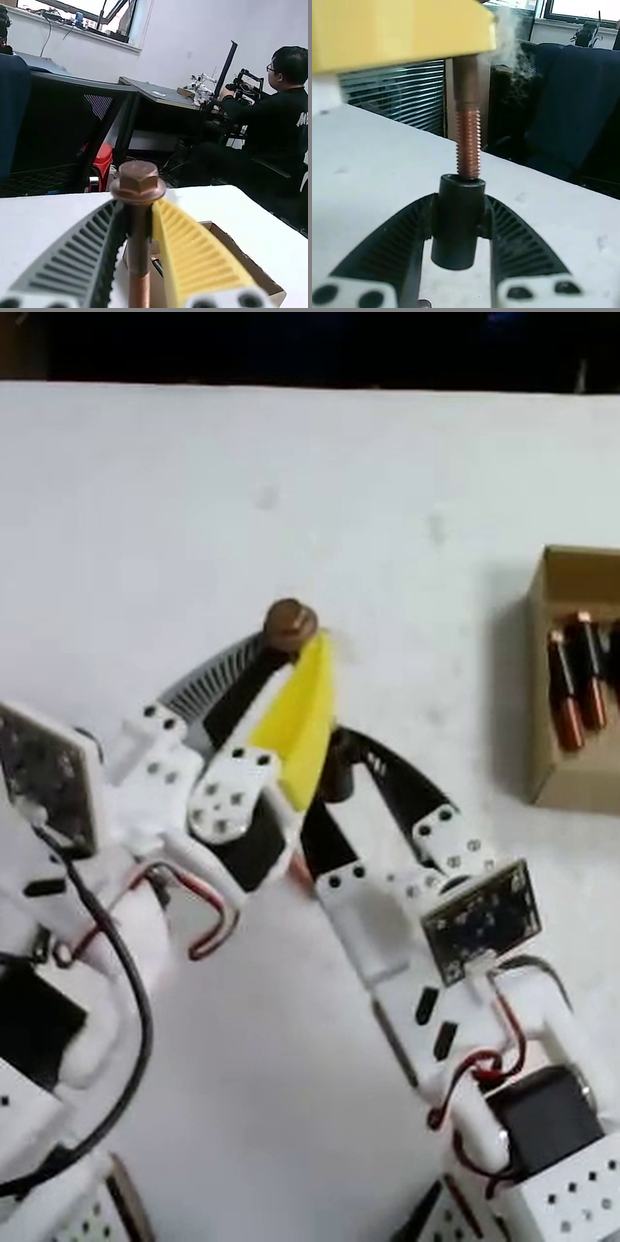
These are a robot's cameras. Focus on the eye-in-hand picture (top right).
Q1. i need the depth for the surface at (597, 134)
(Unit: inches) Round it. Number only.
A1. 15

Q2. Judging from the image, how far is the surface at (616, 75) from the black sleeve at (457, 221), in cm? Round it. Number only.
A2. 32

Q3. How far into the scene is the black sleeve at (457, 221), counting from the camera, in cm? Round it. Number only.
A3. 12

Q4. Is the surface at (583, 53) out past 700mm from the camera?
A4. No

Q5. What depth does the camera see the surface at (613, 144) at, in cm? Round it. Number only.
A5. 41

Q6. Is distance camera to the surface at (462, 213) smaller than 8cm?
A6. No

